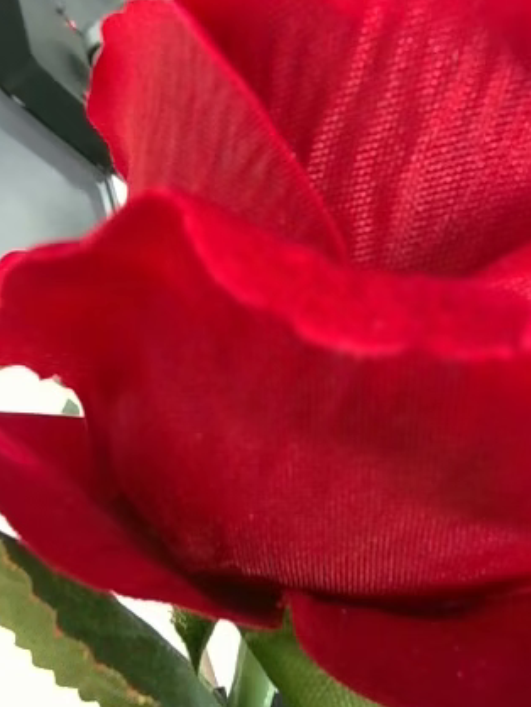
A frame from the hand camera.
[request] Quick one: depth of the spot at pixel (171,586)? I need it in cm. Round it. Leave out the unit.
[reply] 7
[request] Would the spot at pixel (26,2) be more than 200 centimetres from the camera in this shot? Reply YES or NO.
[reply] YES.
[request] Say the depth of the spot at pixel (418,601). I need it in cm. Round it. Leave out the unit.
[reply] 7
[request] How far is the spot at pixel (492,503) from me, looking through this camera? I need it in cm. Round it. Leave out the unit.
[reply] 6
